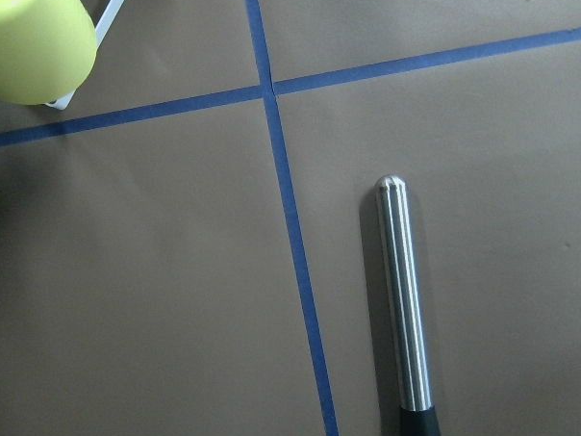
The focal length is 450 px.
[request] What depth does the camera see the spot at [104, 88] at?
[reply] 33.2 cm.
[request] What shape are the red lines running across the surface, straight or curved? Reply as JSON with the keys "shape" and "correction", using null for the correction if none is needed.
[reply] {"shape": "straight", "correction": "The lines are blue, not red."}
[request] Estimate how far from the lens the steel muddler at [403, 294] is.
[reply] 32.8 cm.
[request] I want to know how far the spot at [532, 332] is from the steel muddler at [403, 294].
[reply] 11.3 cm.
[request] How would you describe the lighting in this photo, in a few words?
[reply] Dim and uneven, darker at left
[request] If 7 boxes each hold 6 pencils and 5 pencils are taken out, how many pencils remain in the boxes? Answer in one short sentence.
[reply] There are 37 pencils left in the boxes.
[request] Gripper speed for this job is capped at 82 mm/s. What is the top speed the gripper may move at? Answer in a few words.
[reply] 82 mm/s
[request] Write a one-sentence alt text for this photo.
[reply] A shiny metal rod with a dark end lies on a grey-brown surface crossed by blue lines, with a rounded yellow-green object in the top left corner.
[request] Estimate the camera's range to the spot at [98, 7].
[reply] 32.7 cm.
